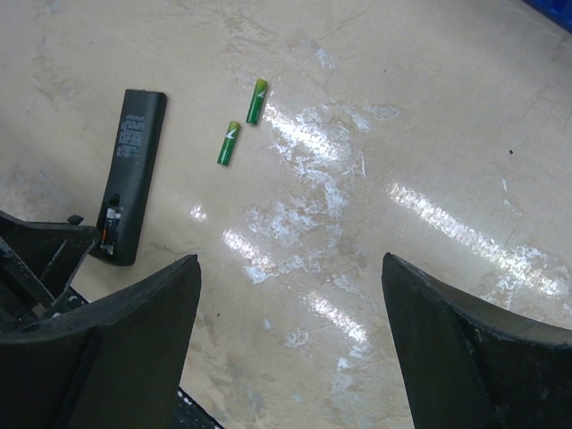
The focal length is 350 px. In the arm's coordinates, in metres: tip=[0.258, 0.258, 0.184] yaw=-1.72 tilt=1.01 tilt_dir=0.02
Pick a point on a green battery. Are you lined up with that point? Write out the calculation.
Green battery: at (261, 87)
Going straight down, the gripper lands at: (342, 261)
Offset right in the image ≈ -0.073 m
Offset up in the image ≈ 0.165 m
Image right, in the arm's axes = (cos(yaw), sin(yaw)) = (cos(-1.72), sin(-1.72)) = (-0.149, -0.989)
Image up, in the arm's axes = (-sin(yaw), cos(yaw)) = (0.989, -0.149)
Move = offset right × image right + offset up × image up = -0.073 × (-0.149, -0.989) + 0.165 × (0.989, -0.149) = (0.174, 0.048) m
Target = tip + move = (0.258, 0.258) + (0.174, 0.048) = (0.432, 0.306) m
Distance to move = √(0.174² + 0.048²) = 0.180 m
Lined up (within 0.02 m)? 0.180 ≥ 0.02, so no
